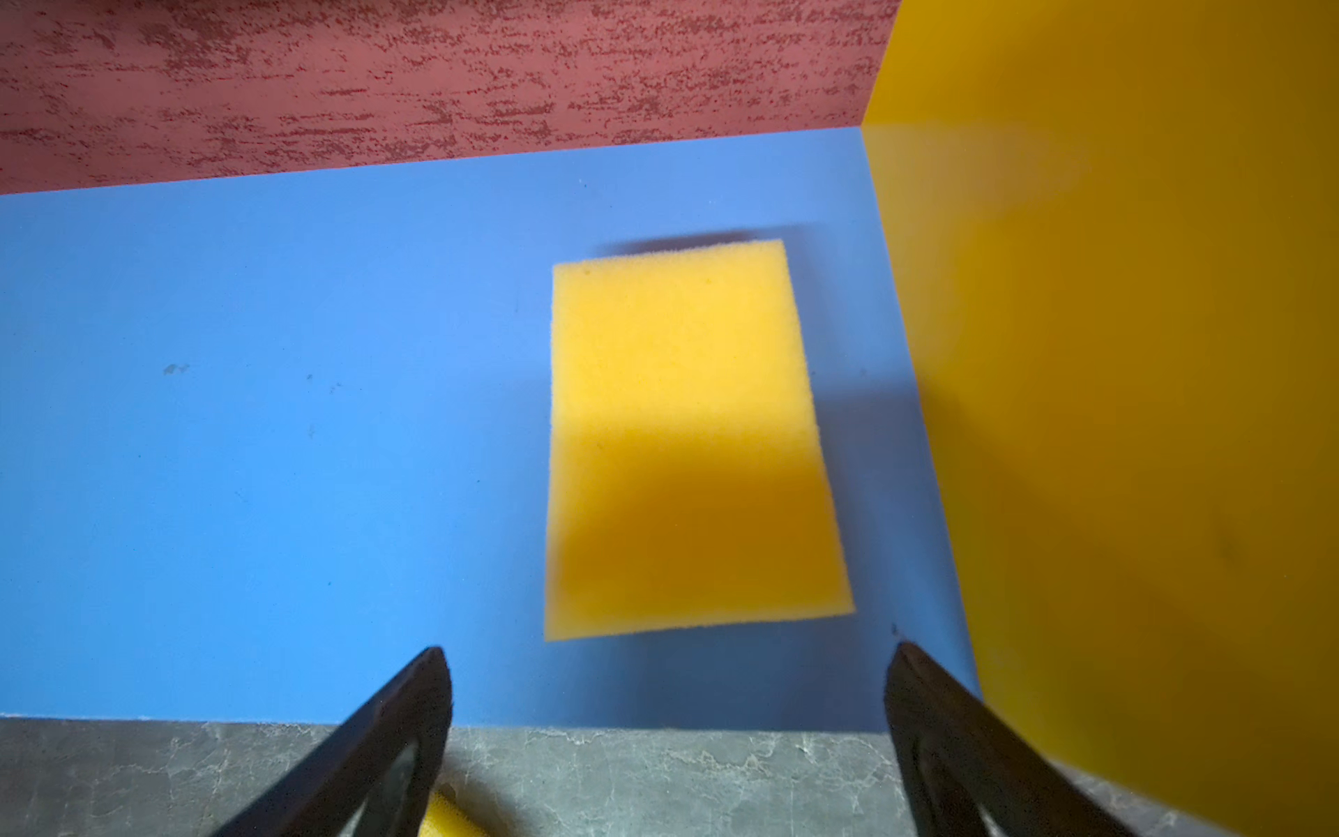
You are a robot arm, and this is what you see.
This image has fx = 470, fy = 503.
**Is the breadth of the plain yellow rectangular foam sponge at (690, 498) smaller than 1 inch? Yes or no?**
no

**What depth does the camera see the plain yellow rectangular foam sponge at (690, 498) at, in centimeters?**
11.6

